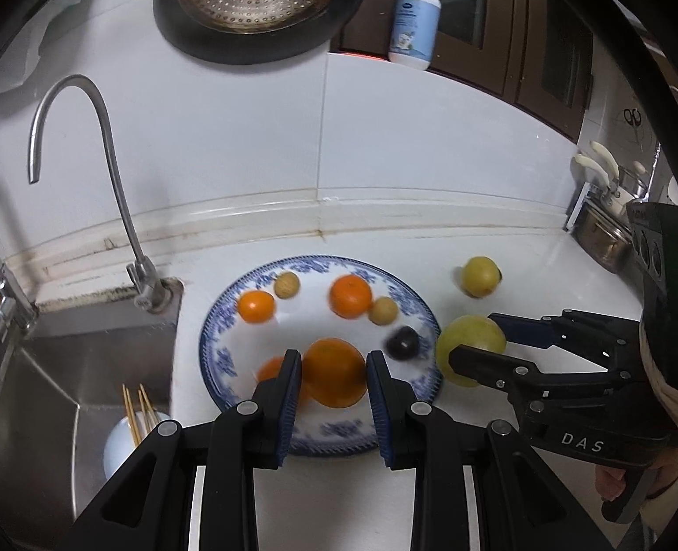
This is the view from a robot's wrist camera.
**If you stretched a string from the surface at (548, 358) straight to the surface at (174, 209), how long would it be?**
My estimate is 50.0 cm.

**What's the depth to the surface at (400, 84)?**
Somewhere near 27.8 cm.

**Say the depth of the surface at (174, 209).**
29.7 cm, roughly.

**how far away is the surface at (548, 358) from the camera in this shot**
About 23.6 cm.

